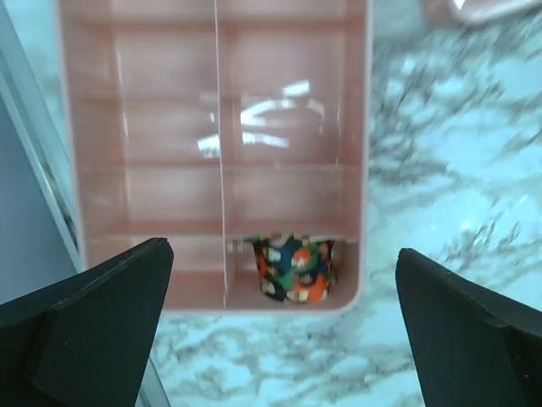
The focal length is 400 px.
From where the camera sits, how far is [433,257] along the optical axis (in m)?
0.408

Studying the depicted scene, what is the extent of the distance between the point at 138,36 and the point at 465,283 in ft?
1.235

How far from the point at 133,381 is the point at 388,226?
32.8 cm

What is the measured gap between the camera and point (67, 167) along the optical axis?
42.1 centimetres

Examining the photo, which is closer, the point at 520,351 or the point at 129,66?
the point at 520,351

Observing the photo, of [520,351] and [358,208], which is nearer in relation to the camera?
[520,351]

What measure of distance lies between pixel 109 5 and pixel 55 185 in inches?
7.40

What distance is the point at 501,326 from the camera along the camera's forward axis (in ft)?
0.236

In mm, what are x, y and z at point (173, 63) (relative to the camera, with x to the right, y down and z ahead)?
(-92, -133, 385)

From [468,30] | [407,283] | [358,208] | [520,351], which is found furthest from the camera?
[468,30]

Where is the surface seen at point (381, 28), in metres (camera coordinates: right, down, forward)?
(0.103, -0.163, 0.368)

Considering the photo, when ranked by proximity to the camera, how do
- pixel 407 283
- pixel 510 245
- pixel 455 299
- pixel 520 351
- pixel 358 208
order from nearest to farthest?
pixel 520 351 < pixel 455 299 < pixel 407 283 < pixel 358 208 < pixel 510 245

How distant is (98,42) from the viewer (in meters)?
0.368

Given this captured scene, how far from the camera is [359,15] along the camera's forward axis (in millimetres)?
325

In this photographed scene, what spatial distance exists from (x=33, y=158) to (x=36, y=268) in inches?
4.50

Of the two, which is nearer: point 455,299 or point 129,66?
point 455,299

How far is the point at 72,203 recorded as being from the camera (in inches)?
16.79

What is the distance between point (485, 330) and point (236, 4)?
364mm

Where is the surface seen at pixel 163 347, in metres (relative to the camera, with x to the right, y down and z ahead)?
(-0.119, 0.159, 0.449)

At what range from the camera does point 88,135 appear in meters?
0.349

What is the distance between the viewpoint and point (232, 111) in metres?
0.392

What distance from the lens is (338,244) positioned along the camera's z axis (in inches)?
15.38

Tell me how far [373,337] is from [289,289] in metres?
0.146
